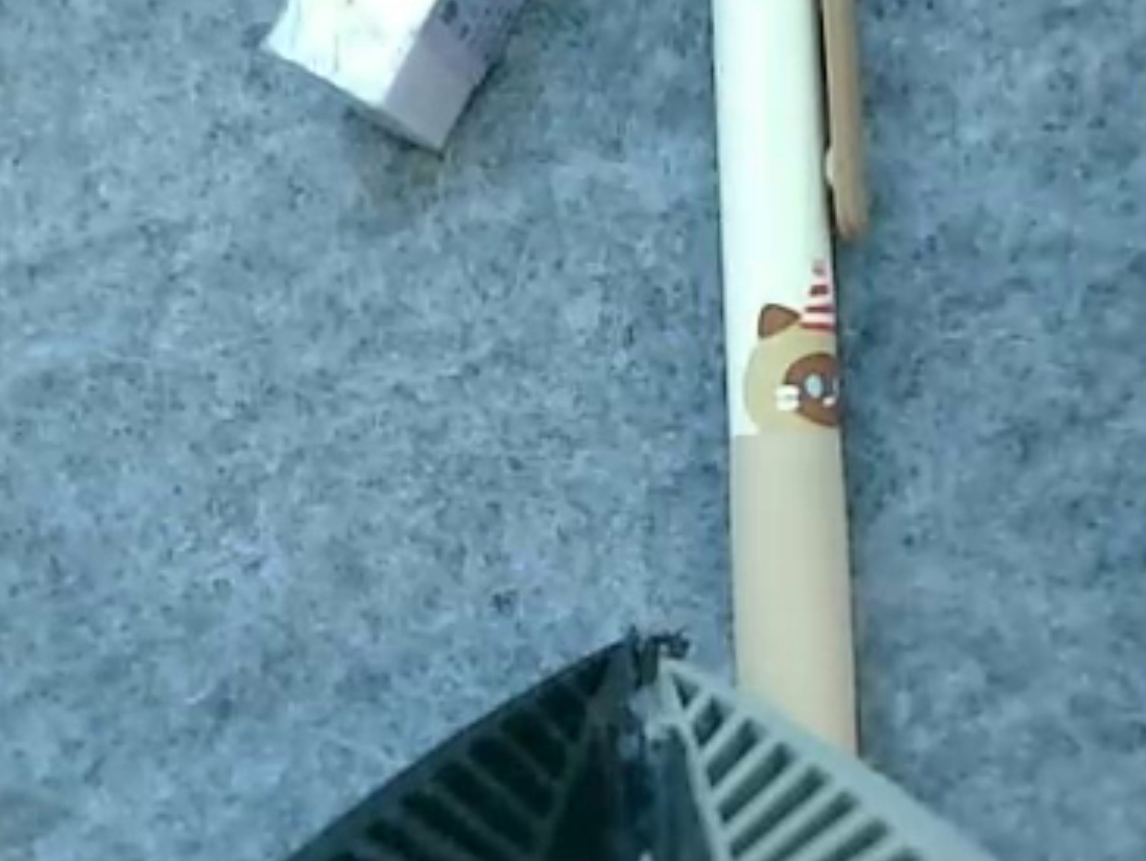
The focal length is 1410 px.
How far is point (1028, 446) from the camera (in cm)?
13.4
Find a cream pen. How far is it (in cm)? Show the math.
Pixel: (784, 273)
Endpoints: (722, 232), (859, 227)
Apparent span = sqrt((859 - 722)^2 + (232 - 227)^2) = 137 px
Physical span: about 1.3 cm
Depth = focal length * physical span / apparent span = 1410 * 1.3 / 137 = 13.4 cm
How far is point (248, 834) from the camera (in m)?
0.15
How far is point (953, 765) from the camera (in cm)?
13.2
